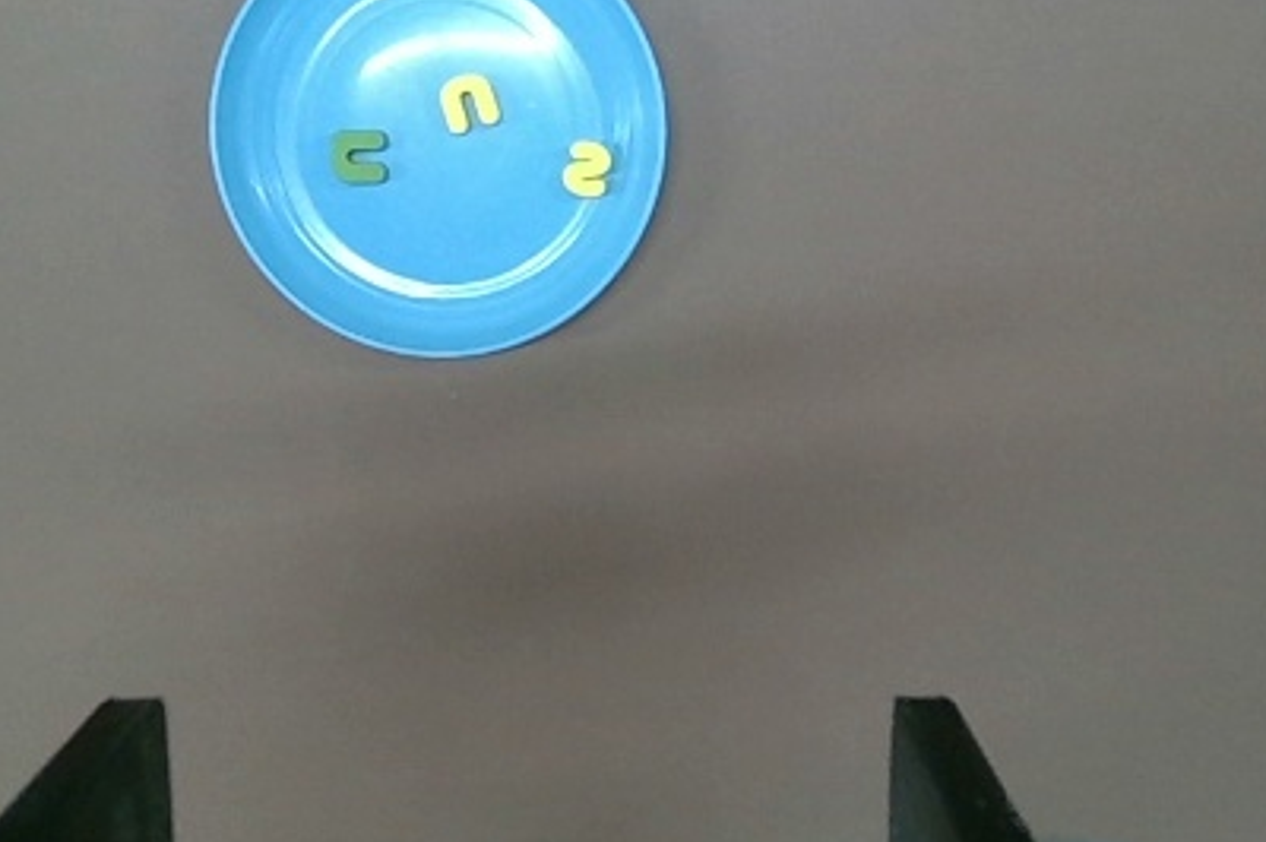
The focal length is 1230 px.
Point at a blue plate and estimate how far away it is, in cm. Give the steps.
Pixel: (435, 112)
Opposite edges: (210, 129), (666, 129)
Size in the image = 666 - 210 = 456 px
True size ≈ 19.8 cm
Depth = focal length · true size / size in the image = 1230 · 19.8 / 456 = 53.4 cm
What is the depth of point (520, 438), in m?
0.57
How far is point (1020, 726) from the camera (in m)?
0.59
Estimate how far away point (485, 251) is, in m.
0.55
